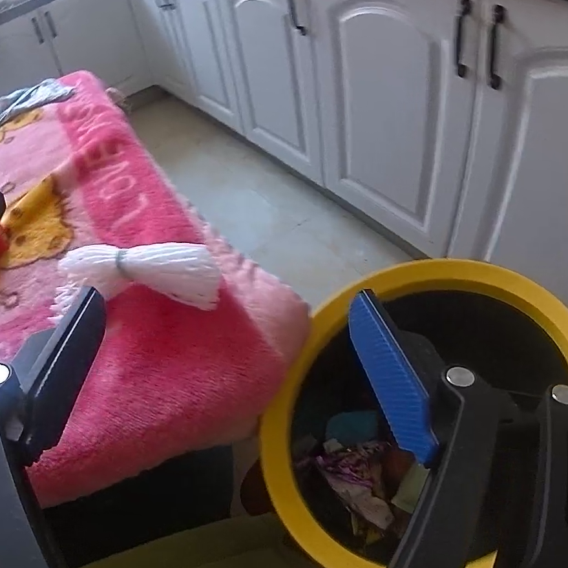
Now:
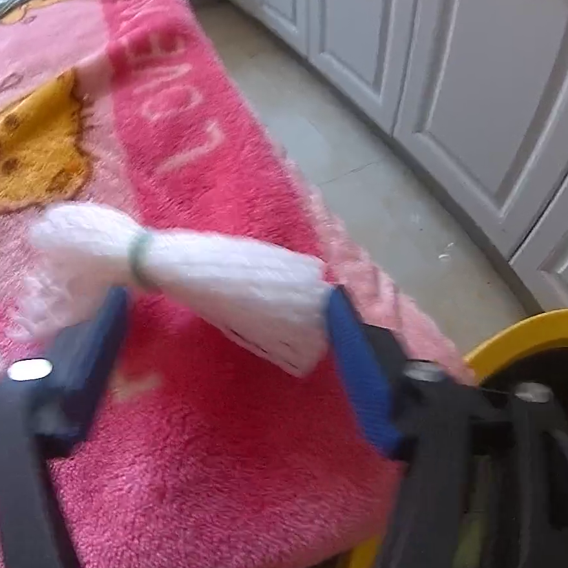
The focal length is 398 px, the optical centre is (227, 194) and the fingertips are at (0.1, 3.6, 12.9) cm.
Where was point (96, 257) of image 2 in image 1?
[98, 264]
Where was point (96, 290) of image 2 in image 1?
[95, 283]
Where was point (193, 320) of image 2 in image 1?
[150, 292]
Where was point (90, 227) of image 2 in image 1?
[91, 252]
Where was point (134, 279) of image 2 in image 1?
[119, 272]
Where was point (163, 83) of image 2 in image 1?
[111, 176]
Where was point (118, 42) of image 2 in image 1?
[79, 152]
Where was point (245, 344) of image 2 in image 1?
[180, 300]
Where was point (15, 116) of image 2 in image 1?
[18, 209]
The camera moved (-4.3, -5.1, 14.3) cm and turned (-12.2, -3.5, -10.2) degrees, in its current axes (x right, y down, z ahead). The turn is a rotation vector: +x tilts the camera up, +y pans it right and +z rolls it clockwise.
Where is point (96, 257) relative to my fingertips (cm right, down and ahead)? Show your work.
Match in image 1: (98, 264)
Lens distortion: small
Corrected for the turn = (98, 264) rotated by (12.2, 3.5, 10.2) degrees = (123, 157)
Parallax in y = 157 - 257 = -100 px
Pixels from centre = 157 - 194 = -37 px
Depth = (focal length * move down - pixels from centre * move ahead) / parallax = (398 * (-5.1) - (-37) * 14.3) / (-100) = (-2029.8 - (-529.1)) / (-100) = -1500.7 / (-100) = 15.0 cm
Right of the camera: about -5.2 cm
Down from the camera: about 2.5 cm
From the fingertips = (right, down, depth) - fingertips = (-5.2, 2.5, 15.0) - (0.1, 3.6, 12.9) = (-5.3, -1.1, 2.1) cm
Between the fingers? no
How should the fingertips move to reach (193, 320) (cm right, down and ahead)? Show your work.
Match in image 1: (150, 292)
Lens distortion: small
Corrected for the turn = (150, 292) rotated by (12.2, 3.5, 10.2) degrees = (168, 193)
Parallax in y = 193 - 320 = -127 px
Pixels from centre = 193 - 194 = -1 px
Depth = (focal length * move down - pixels from centre * move ahead) / parallax = (398 * (-5.1) - (-1) * 14.3) / (-127) = (-2029.8 - (-14.3)) / (-127) = -2015.5 / (-127) = 15.9 cm
Right of the camera: about -1.4 cm
Down from the camera: about 5.3 cm
From the fingertips = (right, down, depth) - fingertips = (-1.4, 5.3, 15.9) - (0.1, 3.6, 12.9) = (-1.5, 1.7, 3.0) cm
Between the fingers? no
